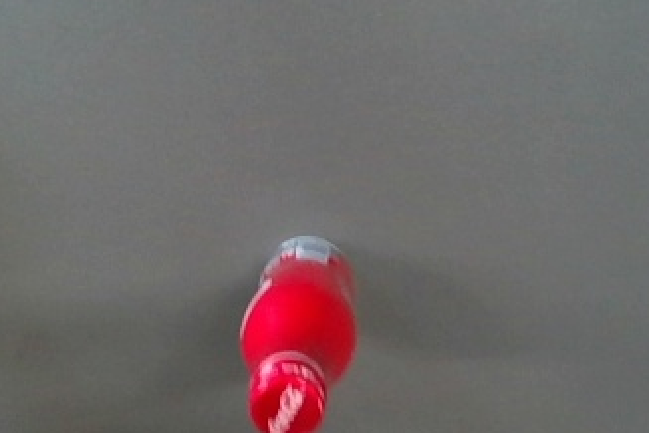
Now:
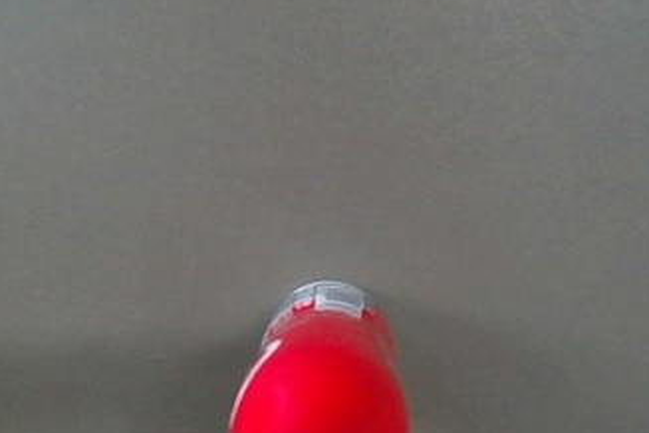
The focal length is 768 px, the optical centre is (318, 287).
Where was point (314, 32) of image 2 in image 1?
[289, 54]
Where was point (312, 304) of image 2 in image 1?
[293, 254]
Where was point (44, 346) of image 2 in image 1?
[101, 292]
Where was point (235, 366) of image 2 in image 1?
[240, 302]
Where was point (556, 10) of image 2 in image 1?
[467, 32]
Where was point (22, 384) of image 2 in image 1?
[86, 320]
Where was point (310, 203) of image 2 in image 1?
[291, 180]
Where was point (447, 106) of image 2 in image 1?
[389, 105]
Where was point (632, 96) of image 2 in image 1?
[525, 93]
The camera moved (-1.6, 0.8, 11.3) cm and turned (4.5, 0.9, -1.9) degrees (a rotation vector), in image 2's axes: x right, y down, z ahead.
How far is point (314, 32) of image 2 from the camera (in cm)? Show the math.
Match in image 1: (289, 54)
Lens distortion: small
Corrected for the turn = (289, 54) rotated by (-4.5, -0.9, 1.9) degrees = (284, 117)
Shift in y = 117 - 32 = 85 px
Pixels from centre = 117 - 287 = -170 px
Depth = (focal length * move down - pixels from centre * move ahead) / shift = (768 * 0.8 - (-170) * 11.3) / 85 = (614.4 - (-1921)) / 85 = 2535.4 / 85 = 29.8 cm
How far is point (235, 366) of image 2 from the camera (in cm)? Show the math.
Match in image 1: (240, 302)
Lens distortion: small
Corrected for the turn = (240, 302) rotated by (-4.5, -0.9, 1.9) degrees = (226, 360)
Shift in x = 226 - 235 = -9 px, too small to triangulate
Estimated depth ≈ 31.8 cm
